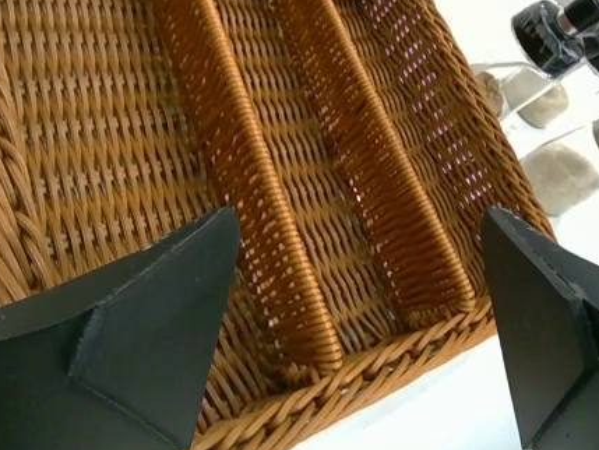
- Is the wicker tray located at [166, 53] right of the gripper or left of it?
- Left, no doubt.
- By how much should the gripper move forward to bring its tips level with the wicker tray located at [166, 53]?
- Something like 15.2 cm.
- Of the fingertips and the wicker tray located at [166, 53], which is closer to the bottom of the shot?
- The fingertips are nearer the bottom of the shot than the wicker tray located at [166, 53].
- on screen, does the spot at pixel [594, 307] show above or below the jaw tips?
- In the photo, the spot at pixel [594, 307] is below the jaw tips.
